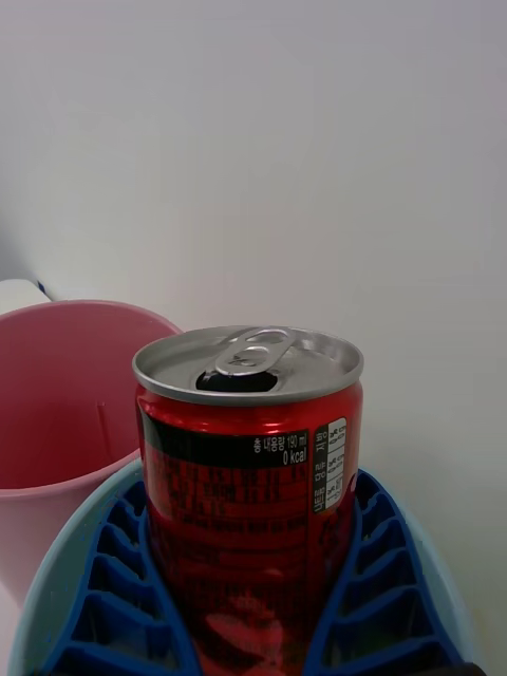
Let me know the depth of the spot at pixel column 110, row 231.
0.514m

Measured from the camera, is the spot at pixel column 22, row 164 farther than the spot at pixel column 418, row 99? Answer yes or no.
yes

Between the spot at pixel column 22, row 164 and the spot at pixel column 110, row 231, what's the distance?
0.232m

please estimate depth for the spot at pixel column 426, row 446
0.315m

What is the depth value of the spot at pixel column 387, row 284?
0.285m

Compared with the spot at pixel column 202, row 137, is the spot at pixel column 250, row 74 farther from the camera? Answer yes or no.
no

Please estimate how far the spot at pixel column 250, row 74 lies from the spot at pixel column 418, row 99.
0.126m

